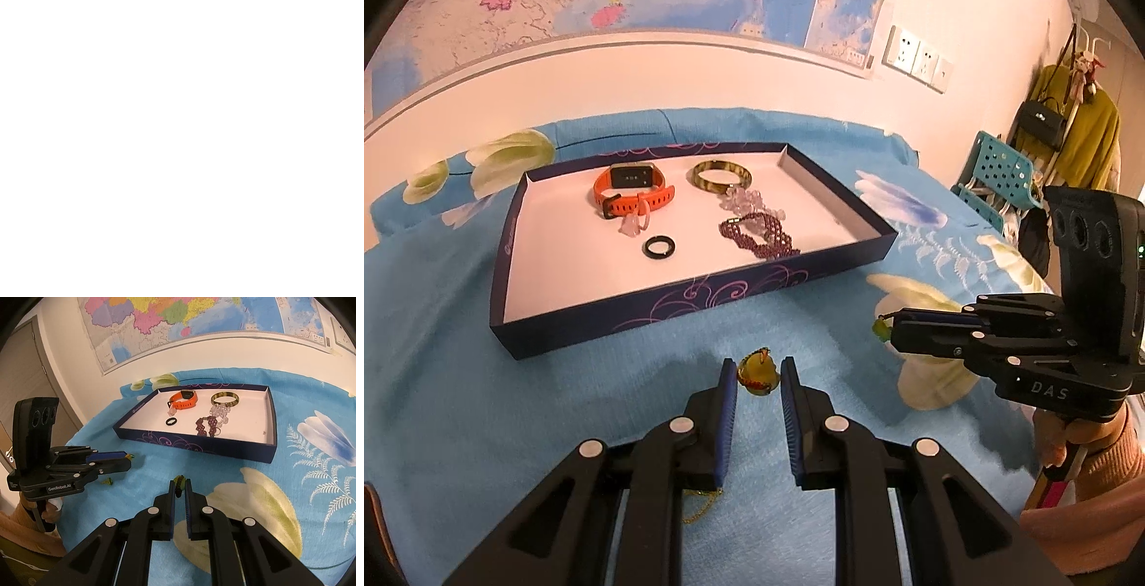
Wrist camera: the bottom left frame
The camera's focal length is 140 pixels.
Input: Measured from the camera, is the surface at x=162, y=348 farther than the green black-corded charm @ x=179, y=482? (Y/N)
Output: Y
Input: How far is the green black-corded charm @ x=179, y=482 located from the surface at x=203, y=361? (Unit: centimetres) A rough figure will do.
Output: 38 centimetres
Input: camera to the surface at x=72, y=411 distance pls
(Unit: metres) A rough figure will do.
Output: 1.00 metres
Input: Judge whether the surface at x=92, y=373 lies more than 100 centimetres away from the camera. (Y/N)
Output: N
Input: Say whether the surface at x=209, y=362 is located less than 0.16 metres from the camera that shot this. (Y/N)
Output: N
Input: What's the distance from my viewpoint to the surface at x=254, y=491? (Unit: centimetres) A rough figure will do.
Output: 13 centimetres
